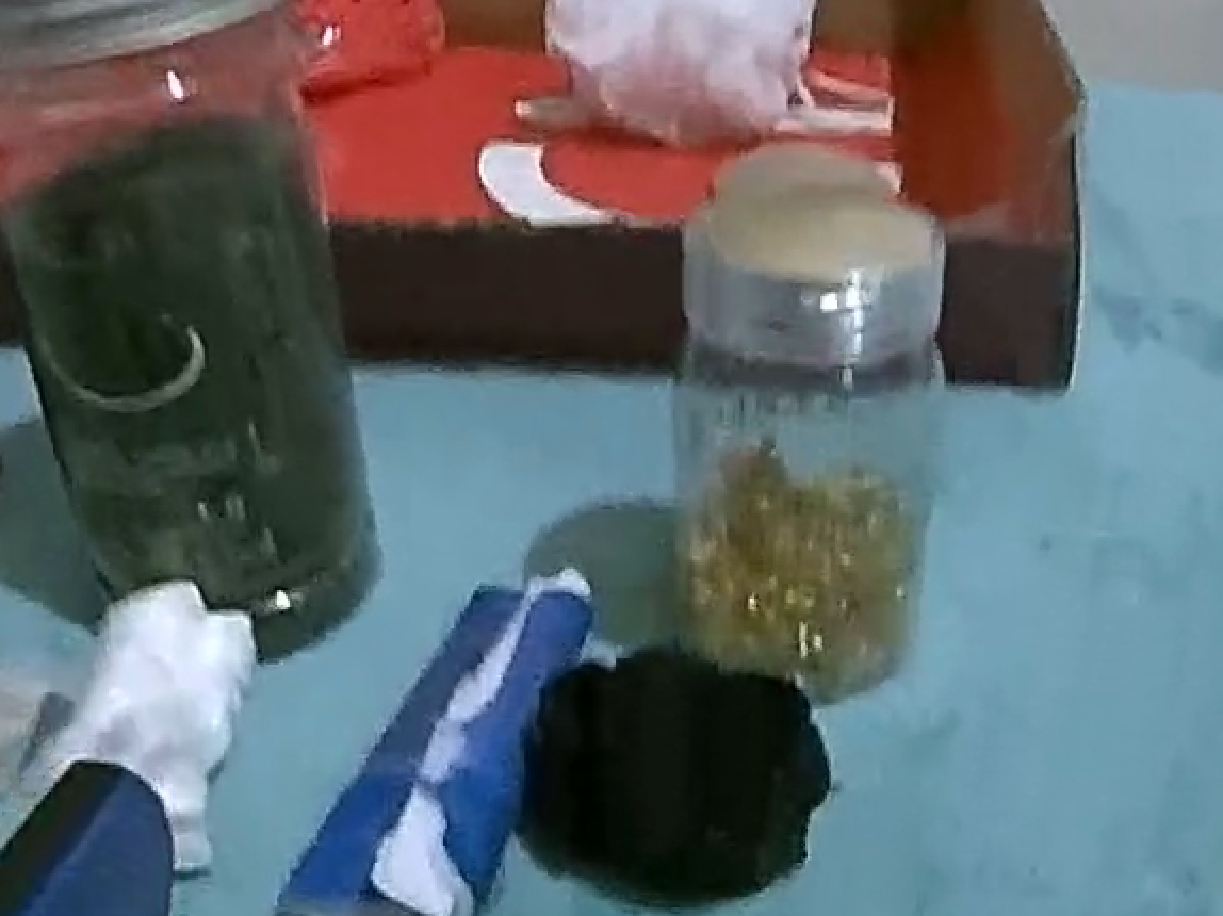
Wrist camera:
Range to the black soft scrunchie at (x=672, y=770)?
The black soft scrunchie at (x=672, y=770) sits about 173 millimeters away.
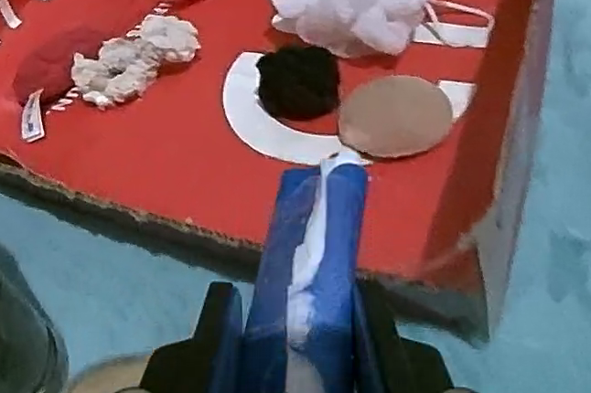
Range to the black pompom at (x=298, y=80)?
The black pompom at (x=298, y=80) sits about 262 millimeters away.
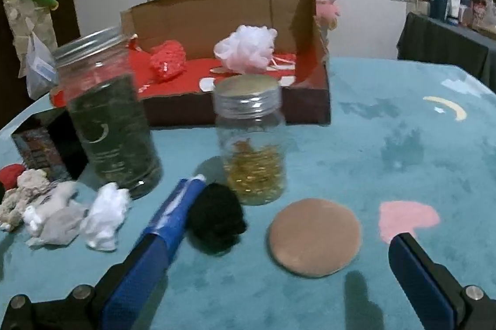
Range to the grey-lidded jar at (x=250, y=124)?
The grey-lidded jar at (x=250, y=124) sits about 148 millimeters away.
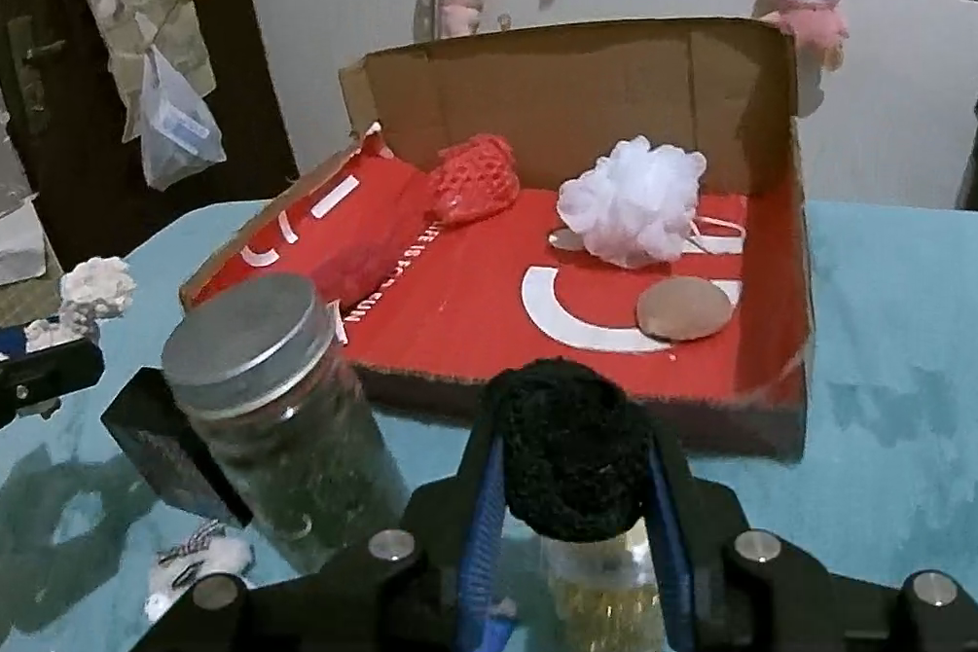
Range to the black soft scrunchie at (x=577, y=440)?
The black soft scrunchie at (x=577, y=440) sits about 109 millimeters away.
